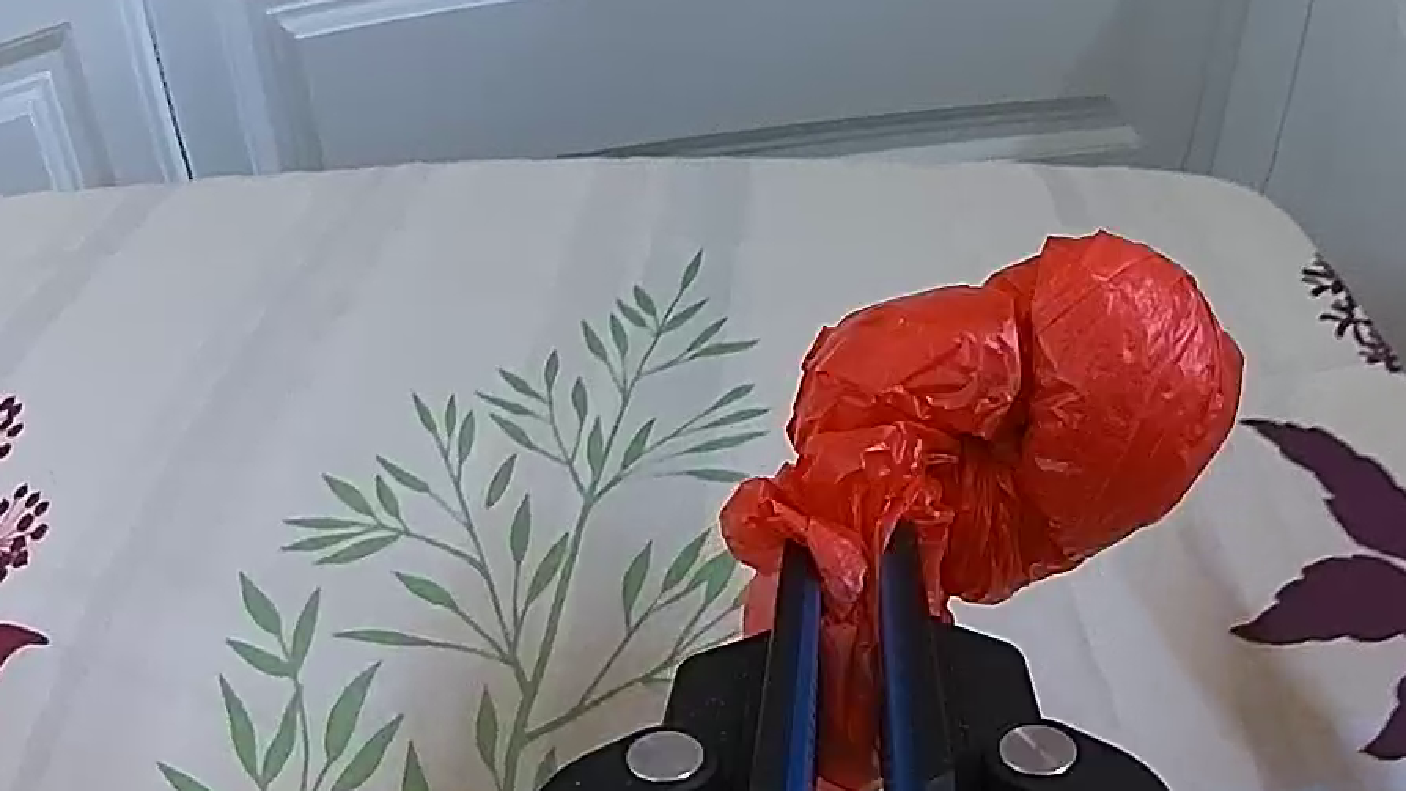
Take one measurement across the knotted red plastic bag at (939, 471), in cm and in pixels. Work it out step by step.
Physical span ~ 4.5 cm
Edge pixels: (816, 341), (1039, 577)
Span in the image = sqrt((1039 - 816)**2 + (577 - 341)**2) = 325 px
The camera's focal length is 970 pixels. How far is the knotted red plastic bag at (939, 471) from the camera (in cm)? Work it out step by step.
Depth = focal length * physical span / span in the image = 970 * 4.5 / 325 = 13.4 cm
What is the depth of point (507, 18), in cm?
54.9
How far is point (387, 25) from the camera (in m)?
0.525
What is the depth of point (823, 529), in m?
0.114
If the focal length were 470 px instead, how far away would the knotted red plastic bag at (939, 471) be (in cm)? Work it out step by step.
Depth = focal length * physical span / span in the image = 470 * 4.5 / 325 = 6.5 cm
